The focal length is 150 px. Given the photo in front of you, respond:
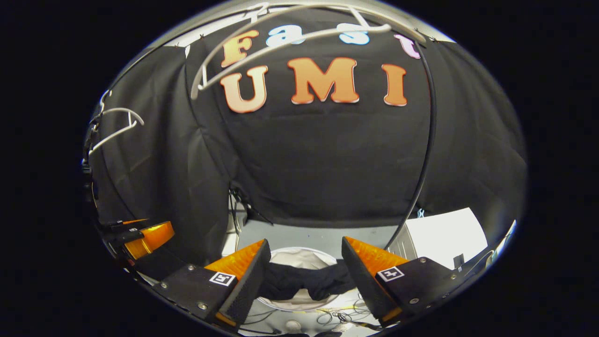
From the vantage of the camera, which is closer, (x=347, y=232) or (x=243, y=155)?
(x=243, y=155)

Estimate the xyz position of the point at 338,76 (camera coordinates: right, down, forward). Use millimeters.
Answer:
(215, -622, 676)

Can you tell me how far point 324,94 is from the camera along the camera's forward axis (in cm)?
74.4

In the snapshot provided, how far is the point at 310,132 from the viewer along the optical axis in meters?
0.882

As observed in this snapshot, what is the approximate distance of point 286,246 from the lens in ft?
3.679

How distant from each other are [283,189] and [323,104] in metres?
0.743

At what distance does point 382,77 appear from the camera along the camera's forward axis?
0.638 metres

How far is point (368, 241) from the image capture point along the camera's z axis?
113.1cm

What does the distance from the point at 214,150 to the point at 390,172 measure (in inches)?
52.25

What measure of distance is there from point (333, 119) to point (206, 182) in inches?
40.86

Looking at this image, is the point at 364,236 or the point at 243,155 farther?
the point at 364,236

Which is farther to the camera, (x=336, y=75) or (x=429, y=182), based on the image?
(x=429, y=182)

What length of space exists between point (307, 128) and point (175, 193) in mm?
998

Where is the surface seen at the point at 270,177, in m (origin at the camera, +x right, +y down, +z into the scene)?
(-0.225, 0.047, 1.091)

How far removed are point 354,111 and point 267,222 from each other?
51.22 inches

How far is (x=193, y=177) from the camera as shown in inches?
34.98

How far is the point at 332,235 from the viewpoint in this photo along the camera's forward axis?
4.086ft

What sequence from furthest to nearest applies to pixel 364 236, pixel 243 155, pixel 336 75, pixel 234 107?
pixel 364 236 > pixel 243 155 > pixel 234 107 > pixel 336 75

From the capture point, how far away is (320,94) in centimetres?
74.8

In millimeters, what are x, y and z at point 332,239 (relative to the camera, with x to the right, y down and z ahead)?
(280, 687, 1194)

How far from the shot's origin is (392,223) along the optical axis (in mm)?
1236

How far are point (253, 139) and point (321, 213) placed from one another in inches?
34.52

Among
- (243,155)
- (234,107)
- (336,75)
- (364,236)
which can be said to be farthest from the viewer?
(364,236)
